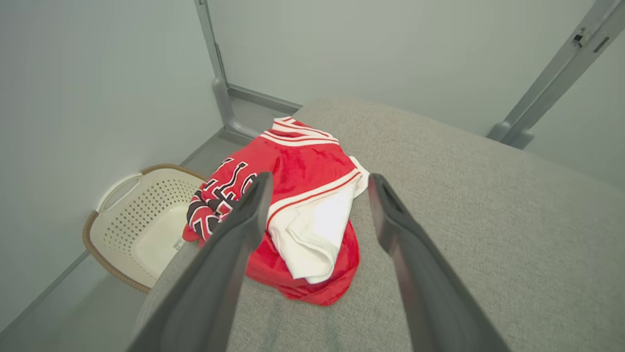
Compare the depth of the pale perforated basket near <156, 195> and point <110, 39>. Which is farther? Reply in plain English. As for the pale perforated basket near <156, 195> and point <110, 39>, the farther away is the pale perforated basket near <156, 195>.
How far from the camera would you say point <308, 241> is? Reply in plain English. The camera is separated from point <308, 241> by 22.1 centimetres.
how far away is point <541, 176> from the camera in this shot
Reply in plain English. Seen from the camera, point <541, 176> lies at a depth of 36.0 centimetres.
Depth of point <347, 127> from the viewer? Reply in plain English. The scene depth at point <347, 127> is 40.3 centimetres.
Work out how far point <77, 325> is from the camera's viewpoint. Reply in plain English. From the viewpoint of this photo, point <77, 325> is 47.3 centimetres away.
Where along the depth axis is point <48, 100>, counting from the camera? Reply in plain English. Seen from the camera, point <48, 100> lies at a depth of 34.3 centimetres.
